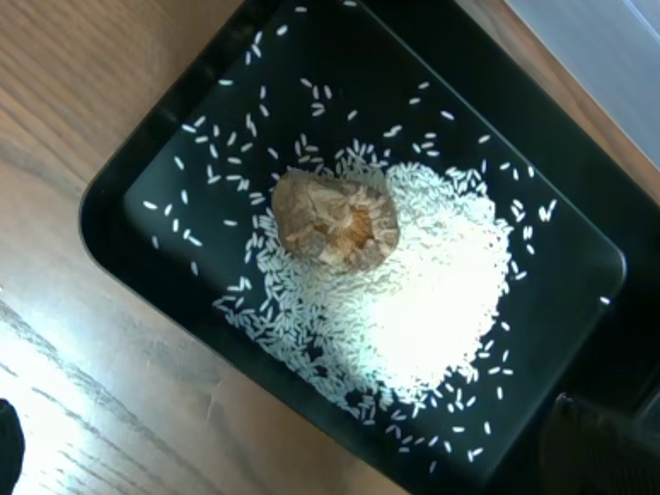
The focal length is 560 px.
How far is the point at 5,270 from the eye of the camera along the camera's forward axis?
0.238m

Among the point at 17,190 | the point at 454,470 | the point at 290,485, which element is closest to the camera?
the point at 17,190

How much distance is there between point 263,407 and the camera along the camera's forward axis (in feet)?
0.912

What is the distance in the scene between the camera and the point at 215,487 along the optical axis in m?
0.274

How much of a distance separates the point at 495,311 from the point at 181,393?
0.171 metres

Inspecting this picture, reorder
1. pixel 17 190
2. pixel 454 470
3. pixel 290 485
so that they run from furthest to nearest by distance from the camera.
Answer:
pixel 454 470, pixel 290 485, pixel 17 190

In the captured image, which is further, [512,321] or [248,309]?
[512,321]

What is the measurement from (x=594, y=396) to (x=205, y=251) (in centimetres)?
22.7

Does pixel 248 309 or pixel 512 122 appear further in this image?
pixel 512 122

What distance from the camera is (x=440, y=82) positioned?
291 millimetres

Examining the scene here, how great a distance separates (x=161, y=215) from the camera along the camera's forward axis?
0.831 feet

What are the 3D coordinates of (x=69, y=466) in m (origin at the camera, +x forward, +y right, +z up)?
(0.252, -0.122, -0.103)

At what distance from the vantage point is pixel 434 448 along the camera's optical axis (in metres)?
0.305

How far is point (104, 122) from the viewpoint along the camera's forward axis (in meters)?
0.246

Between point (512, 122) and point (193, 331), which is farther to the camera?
point (512, 122)

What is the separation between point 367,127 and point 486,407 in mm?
166

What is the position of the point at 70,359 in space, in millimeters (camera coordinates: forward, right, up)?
(249, -120, -52)

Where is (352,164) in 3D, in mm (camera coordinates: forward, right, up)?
(279, 11, 42)

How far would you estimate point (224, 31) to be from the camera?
238mm

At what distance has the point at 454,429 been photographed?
1.011 feet

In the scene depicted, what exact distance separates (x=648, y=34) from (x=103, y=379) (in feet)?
0.977

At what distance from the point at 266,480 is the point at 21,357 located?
13.3cm

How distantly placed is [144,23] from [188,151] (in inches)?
2.48
